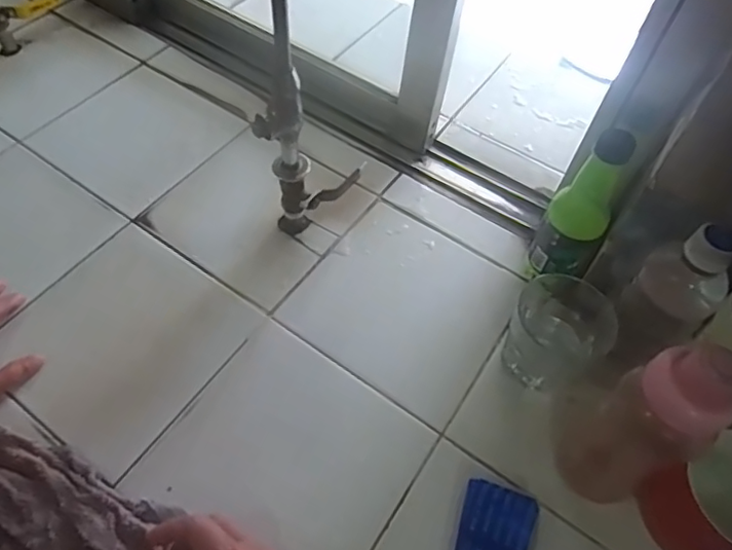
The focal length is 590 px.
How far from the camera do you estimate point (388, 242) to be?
667mm

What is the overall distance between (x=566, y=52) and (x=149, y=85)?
1138 mm

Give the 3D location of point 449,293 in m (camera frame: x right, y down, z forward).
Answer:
(0.089, 0.018, 0.636)

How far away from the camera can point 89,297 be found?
23.75 inches

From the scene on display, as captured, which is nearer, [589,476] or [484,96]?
[589,476]

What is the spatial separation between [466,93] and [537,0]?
0.907 m

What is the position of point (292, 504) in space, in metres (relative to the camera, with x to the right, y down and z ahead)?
(-0.062, 0.189, 0.510)

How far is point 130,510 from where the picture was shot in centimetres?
48.4

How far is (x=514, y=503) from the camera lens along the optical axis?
19.75 inches

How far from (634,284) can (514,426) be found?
0.171m

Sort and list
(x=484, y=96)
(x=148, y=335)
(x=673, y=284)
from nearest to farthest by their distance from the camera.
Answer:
(x=673, y=284), (x=148, y=335), (x=484, y=96)

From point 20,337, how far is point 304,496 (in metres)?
0.314

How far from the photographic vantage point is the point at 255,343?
583mm

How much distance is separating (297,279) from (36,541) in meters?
0.314

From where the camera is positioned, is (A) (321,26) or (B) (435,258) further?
(A) (321,26)

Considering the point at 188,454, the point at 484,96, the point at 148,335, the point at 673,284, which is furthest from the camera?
the point at 484,96

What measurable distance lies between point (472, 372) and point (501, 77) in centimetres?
47.3

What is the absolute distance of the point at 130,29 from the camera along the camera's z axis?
33.78 inches

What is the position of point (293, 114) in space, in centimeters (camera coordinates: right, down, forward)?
(-6.5, -14.5, 51.5)

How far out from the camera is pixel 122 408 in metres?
0.543

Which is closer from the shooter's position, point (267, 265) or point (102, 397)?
point (102, 397)

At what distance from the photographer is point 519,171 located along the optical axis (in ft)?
2.466

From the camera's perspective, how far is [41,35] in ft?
2.713
